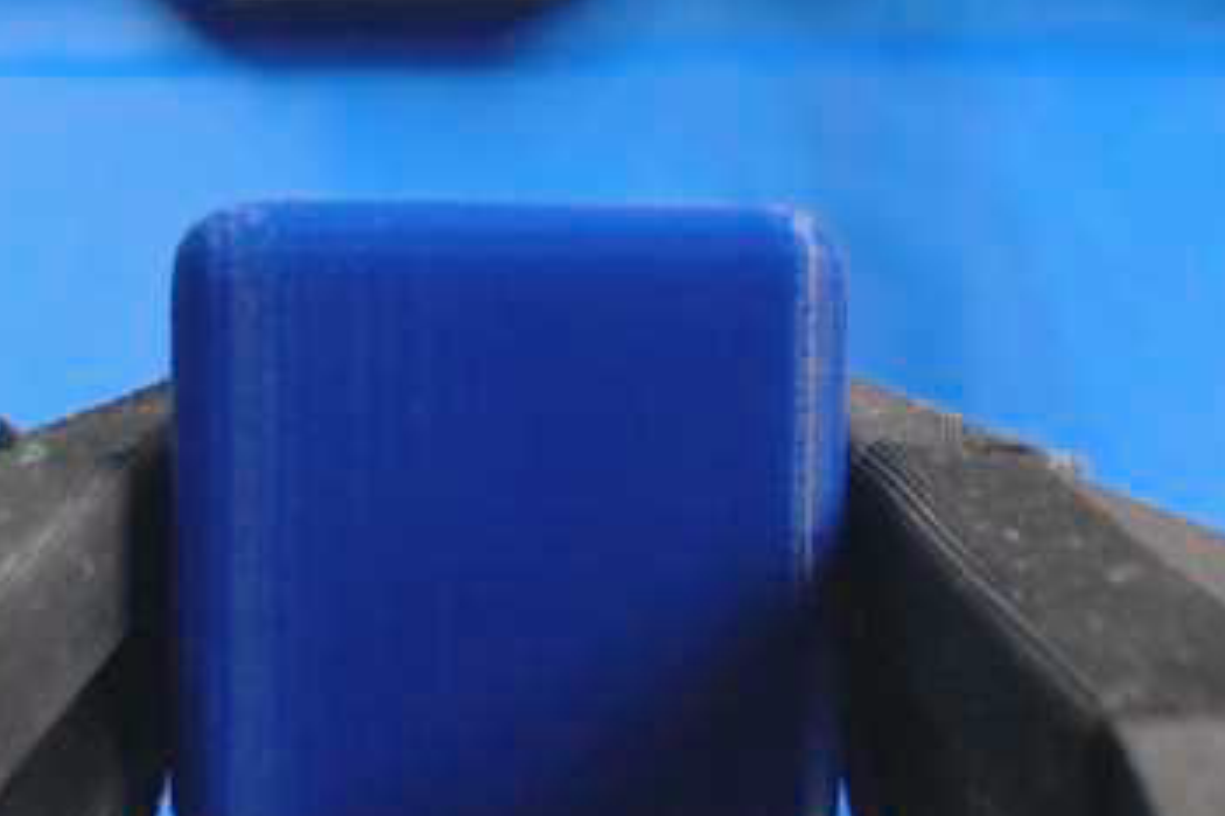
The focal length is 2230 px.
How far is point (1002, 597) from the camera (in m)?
0.11
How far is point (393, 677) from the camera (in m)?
0.11
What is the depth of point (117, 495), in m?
0.13
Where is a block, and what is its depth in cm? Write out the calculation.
Position in the image: (505, 534)
Endpoints: (176, 541), (834, 541)
Size in pixels = 834 - 176 = 658 px
Actual size ≈ 3.5 cm
Distance = focal length · actual size / size in pixels = 2230 · 3.5 / 658 = 11.9 cm
